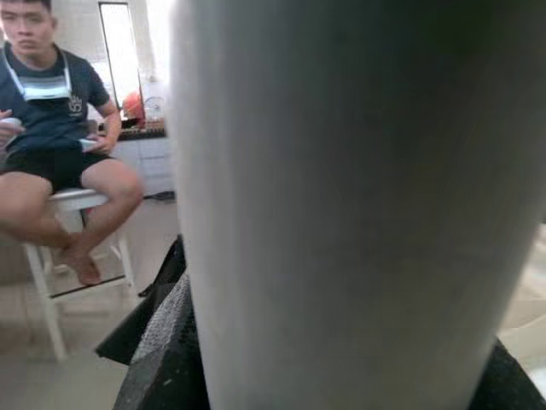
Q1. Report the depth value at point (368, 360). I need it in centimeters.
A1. 5.5 centimetres

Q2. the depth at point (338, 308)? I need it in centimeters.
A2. 5.2 centimetres

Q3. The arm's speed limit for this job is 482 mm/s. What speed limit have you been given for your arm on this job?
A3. My arm's speed limit for this job is 482 mm/s.

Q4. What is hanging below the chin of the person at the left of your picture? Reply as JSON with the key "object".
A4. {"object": "face mask"}

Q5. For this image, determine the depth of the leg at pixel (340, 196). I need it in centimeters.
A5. 4.6 centimetres

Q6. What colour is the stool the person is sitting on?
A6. The stool is white.

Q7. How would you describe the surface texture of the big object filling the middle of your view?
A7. Smooth and plain

